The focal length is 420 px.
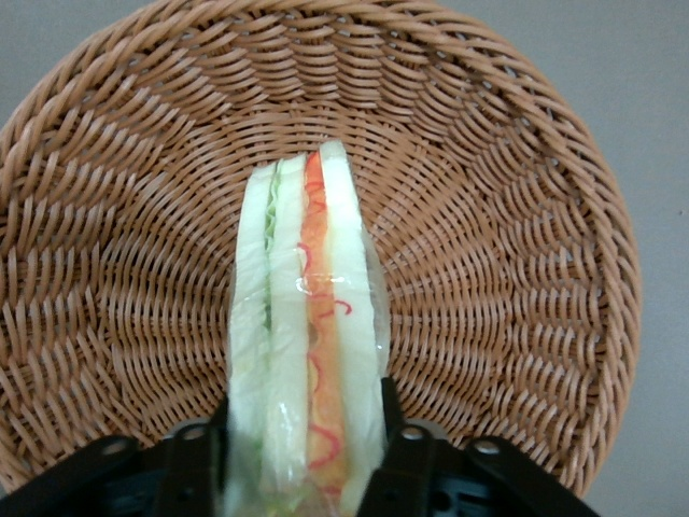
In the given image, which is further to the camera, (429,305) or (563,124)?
(429,305)

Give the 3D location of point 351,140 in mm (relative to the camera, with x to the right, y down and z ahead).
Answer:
(2, -63, 213)

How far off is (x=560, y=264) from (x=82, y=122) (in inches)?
8.67

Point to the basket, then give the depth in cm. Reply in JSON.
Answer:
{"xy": [517, 215], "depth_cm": 20.7}

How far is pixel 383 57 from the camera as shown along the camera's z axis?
0.182m

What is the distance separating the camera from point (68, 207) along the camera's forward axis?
193 millimetres

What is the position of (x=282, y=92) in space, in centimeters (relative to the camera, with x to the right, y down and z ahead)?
(-3.2, -8.5, 20.4)

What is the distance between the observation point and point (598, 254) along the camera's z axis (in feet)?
0.588

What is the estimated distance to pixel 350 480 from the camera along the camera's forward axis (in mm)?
116

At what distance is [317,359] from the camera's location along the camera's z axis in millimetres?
128

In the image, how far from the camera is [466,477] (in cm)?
10.4

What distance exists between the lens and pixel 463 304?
0.222 m

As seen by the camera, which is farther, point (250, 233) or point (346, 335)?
point (250, 233)

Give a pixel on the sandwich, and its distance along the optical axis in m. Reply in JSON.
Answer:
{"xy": [307, 345], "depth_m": 0.131}

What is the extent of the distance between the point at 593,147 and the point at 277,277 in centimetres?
13.9

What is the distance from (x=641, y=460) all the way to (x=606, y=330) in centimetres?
13.6

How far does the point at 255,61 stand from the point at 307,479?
170 mm

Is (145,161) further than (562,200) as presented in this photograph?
Yes

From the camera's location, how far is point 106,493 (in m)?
0.099
